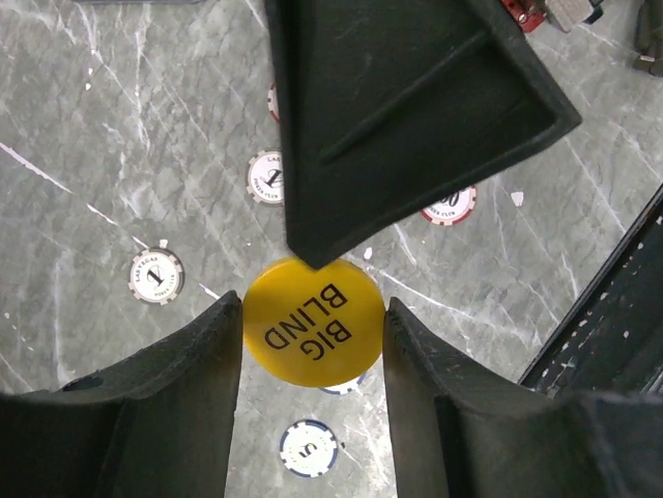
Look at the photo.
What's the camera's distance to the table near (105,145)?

313 millimeters

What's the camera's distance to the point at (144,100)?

311 millimeters

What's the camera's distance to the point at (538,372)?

301 millimeters

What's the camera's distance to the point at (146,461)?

66 millimeters

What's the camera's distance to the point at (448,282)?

303 millimeters

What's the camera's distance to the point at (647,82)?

290 millimeters

